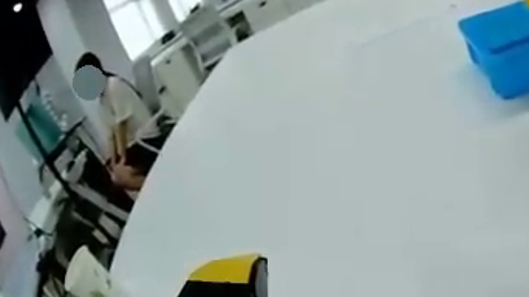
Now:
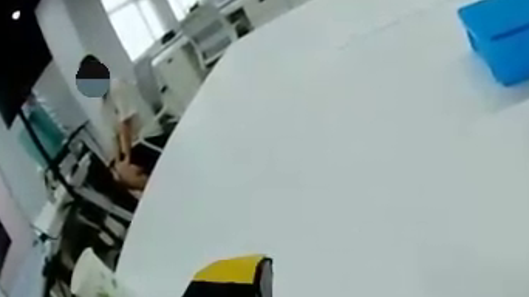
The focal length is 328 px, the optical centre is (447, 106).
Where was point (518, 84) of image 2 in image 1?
[518, 97]
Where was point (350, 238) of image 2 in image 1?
[347, 246]
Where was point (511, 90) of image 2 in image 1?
[510, 103]
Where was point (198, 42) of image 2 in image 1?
[198, 44]
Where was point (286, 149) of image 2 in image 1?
[285, 155]
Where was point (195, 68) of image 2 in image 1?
[194, 70]
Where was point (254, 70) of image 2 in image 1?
[253, 75]
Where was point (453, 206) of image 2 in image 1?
[451, 217]
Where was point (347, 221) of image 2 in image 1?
[344, 230]
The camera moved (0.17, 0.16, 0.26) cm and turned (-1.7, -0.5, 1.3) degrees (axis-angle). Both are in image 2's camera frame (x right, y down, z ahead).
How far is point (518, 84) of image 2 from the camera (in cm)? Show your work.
In image 1: (518, 97)
Lens distortion: small
Corrected for the turn = (518, 97) rotated by (1.7, 0.5, -1.3) degrees = (521, 86)
Shift in x = 521 - 518 = 3 px, too small to triangulate
Depth ≈ 32.5 cm
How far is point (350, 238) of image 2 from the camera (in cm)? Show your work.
In image 1: (347, 246)
Lens distortion: too large to triangulate
Depth ≈ 23.3 cm
